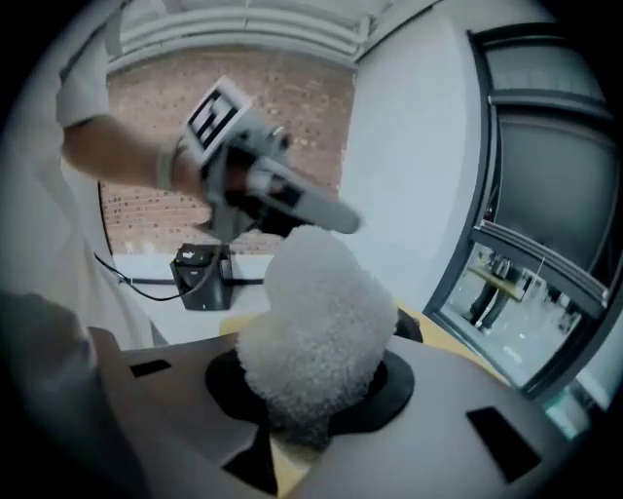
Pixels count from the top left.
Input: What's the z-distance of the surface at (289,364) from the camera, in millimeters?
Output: 55 mm from the camera.
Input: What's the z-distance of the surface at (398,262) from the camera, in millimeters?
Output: 766 mm from the camera.
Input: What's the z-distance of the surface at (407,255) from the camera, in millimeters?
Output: 717 mm from the camera.
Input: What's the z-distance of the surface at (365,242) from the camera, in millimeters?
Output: 985 mm from the camera.
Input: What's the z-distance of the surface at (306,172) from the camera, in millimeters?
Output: 1157 mm from the camera.
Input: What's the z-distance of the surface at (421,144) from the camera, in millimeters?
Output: 555 mm from the camera.
